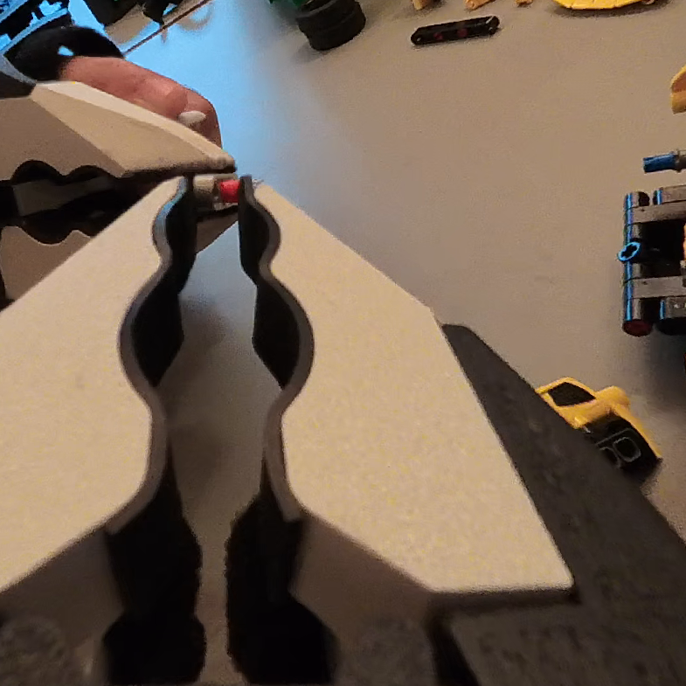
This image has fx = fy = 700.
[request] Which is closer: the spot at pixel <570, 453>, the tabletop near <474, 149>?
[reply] The closer one is the spot at pixel <570, 453>.
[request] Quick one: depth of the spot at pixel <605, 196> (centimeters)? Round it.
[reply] I'd estimate 28 centimeters.
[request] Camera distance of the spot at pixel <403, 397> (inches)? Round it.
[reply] Approximately 3 inches.
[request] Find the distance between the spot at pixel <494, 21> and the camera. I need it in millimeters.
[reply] The spot at pixel <494, 21> sits about 397 millimeters away.
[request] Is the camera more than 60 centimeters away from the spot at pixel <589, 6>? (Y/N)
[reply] N.
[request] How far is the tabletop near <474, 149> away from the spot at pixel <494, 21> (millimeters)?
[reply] Roughly 112 millimeters in a straight line.
